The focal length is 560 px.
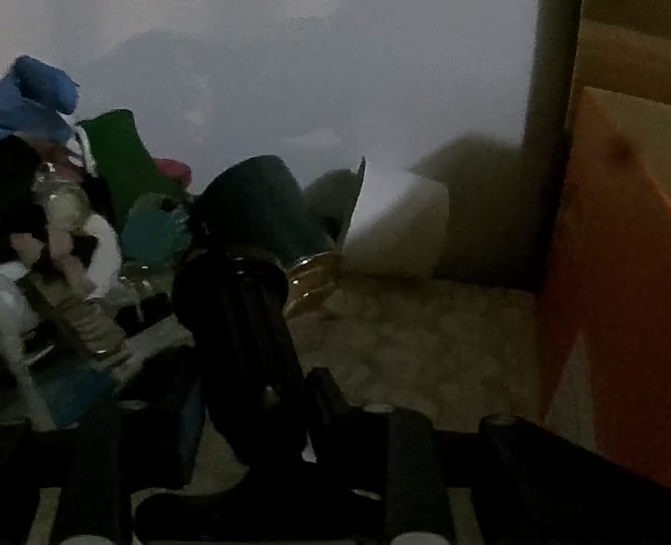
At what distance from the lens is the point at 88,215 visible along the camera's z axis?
23.5 cm

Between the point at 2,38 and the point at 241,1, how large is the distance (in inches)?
6.27

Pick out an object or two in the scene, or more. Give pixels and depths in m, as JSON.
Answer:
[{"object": "ribbed black cylinder", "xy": [242, 319], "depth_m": 0.129}]

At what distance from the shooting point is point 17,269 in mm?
225

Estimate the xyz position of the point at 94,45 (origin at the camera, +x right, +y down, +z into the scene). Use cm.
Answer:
(-13.5, -13.0, 29.1)

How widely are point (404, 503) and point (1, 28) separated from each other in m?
0.356

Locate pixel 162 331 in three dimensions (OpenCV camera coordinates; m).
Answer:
(-0.067, 0.024, 0.219)

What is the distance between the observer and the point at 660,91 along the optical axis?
24.4cm

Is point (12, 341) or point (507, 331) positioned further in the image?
point (507, 331)

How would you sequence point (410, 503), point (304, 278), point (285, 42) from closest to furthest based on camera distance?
point (410, 503) → point (304, 278) → point (285, 42)

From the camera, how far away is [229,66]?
0.289 metres

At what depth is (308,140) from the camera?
0.992 ft

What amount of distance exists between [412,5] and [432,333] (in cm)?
15.7

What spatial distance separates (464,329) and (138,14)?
23.4 centimetres

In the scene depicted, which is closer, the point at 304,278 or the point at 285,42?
the point at 304,278

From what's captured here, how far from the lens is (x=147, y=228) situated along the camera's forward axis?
0.241m

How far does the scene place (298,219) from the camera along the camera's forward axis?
0.230 metres

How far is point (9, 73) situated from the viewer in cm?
23.8
